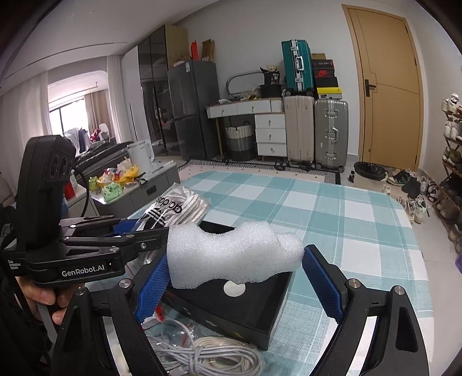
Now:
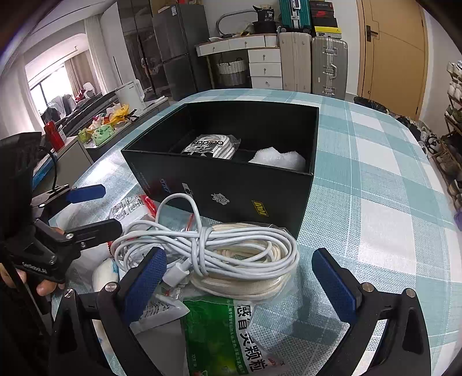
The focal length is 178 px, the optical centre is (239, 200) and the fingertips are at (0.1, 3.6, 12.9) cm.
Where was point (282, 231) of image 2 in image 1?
[252, 350]
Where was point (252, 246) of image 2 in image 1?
[230, 358]
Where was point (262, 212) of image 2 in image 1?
[239, 336]
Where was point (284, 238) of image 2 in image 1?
[252, 354]
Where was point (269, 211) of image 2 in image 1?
[244, 337]
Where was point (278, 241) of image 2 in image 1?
[248, 357]
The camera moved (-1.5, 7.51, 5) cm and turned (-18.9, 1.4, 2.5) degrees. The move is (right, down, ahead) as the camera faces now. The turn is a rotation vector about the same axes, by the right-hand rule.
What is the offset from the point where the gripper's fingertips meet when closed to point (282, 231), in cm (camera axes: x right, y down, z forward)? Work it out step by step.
Same point in image 1: (252, 350)
Lens distortion: too large to triangulate
Depth ≈ 11.7 cm
Right of the camera = (x − centre x) × depth / focal length = (282 − 239) × 11.7 / 178 = 2.8 cm
Down from the camera = (y − centre y) × depth / focal length = (231 − 200) × 11.7 / 178 = 2.0 cm
Offset = (right, down, depth) − fingertips = (2.8, 2.0, 11.7) − (0.1, 3.6, 12.9) = (2.7, -1.6, -1.2) cm
Is that point where the fingertips would close? no
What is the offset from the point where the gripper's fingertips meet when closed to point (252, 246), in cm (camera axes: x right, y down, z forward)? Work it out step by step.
Same point in image 1: (230, 358)
Lens distortion: too large to triangulate
Depth ≈ 11.5 cm
Right of the camera = (x − centre x) × depth / focal length = (252 − 239) × 11.5 / 178 = 0.8 cm
Down from the camera = (y − centre y) × depth / focal length = (246 − 200) × 11.5 / 178 = 3.0 cm
Offset = (right, down, depth) − fingertips = (0.8, 3.0, 11.5) − (0.1, 3.6, 12.9) = (0.7, -0.6, -1.4) cm
Is that point where the fingertips would close? yes
